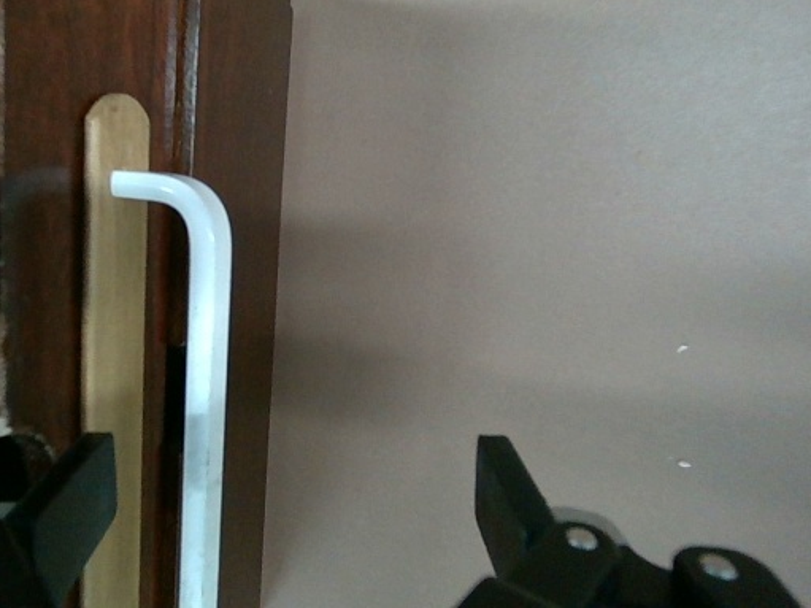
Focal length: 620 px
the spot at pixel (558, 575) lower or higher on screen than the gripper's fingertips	lower
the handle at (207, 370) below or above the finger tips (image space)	above
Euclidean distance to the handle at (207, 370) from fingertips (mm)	35
